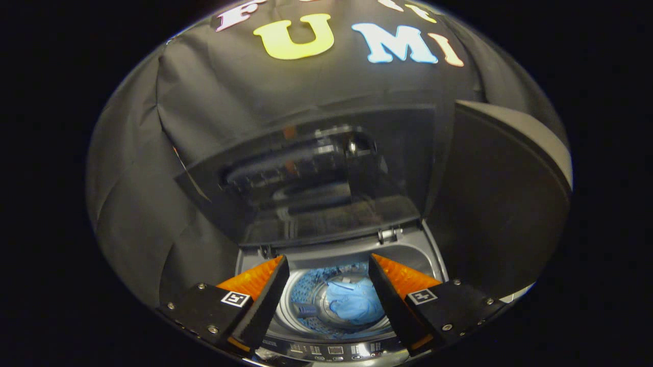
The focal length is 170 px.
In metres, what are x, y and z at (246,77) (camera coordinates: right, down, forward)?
(-0.317, -0.487, 0.423)

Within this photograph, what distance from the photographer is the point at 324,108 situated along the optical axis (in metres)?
0.59

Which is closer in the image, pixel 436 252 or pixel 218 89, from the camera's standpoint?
pixel 436 252

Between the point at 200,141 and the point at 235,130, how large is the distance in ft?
0.54

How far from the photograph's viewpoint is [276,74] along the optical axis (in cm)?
45.7

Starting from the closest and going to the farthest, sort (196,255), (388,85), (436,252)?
(436,252)
(196,255)
(388,85)

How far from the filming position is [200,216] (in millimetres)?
541

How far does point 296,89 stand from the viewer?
519 mm

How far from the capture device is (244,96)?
471 mm

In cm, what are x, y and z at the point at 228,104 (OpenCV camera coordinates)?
(-38.5, -37.3, 46.4)

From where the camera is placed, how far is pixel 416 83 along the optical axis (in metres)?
0.52

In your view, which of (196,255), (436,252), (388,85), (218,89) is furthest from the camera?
(388,85)

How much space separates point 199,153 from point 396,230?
0.74 metres

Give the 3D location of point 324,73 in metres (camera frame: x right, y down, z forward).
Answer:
(-0.024, -0.523, 0.493)

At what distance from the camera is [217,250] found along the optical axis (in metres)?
0.59

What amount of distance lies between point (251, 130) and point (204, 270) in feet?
2.32

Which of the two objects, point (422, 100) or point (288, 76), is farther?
point (422, 100)

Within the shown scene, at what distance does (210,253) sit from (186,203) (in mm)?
271

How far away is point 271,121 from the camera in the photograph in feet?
1.88

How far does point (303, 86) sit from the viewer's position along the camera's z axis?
1.700 ft

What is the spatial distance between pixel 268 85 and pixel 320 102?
225 millimetres

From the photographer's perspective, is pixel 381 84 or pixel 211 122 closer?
pixel 211 122

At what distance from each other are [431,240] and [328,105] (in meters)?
0.62
